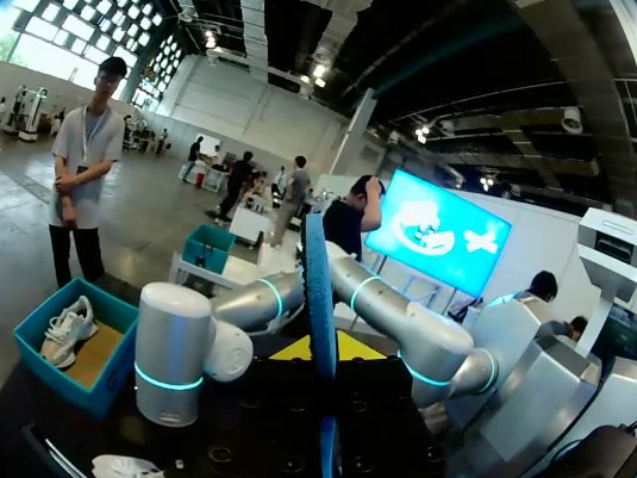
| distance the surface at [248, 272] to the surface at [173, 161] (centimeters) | 760 |
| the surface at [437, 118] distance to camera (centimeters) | 580 |
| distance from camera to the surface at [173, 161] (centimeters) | 722 |
